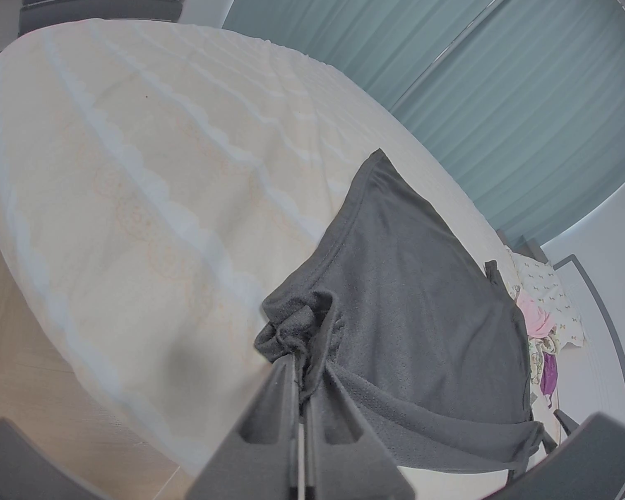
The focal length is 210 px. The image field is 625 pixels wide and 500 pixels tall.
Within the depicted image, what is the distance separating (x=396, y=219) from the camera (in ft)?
0.803

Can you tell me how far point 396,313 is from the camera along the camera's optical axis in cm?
15.4

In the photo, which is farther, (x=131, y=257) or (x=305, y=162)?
(x=305, y=162)

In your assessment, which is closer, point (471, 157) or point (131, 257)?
point (131, 257)

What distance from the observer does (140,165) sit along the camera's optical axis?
0.100 m

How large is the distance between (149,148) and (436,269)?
308 mm

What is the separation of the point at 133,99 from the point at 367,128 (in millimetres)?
449

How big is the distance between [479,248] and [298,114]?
59.4 centimetres

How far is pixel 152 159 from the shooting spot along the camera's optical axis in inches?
4.19

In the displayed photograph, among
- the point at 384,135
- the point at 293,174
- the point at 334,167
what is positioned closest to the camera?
the point at 293,174

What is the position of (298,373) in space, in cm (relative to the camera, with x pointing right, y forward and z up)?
(-0.5, 7.6, -4.8)

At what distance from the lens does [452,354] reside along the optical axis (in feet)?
0.577

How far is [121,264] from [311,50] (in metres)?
1.932

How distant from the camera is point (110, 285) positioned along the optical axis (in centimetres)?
6.8

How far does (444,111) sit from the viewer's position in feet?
3.888

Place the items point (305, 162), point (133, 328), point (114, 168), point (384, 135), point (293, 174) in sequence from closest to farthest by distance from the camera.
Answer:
point (133, 328)
point (114, 168)
point (293, 174)
point (305, 162)
point (384, 135)

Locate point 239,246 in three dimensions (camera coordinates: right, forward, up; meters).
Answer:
(-0.040, 0.116, 0.002)

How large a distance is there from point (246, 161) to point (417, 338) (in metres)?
0.193

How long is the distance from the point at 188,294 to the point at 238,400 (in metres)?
0.051

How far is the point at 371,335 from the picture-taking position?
12.8cm

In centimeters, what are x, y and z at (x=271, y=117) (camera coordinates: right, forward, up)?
(-4.5, 21.7, 15.0)

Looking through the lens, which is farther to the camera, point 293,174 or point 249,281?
point 293,174

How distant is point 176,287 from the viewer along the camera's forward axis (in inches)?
3.34
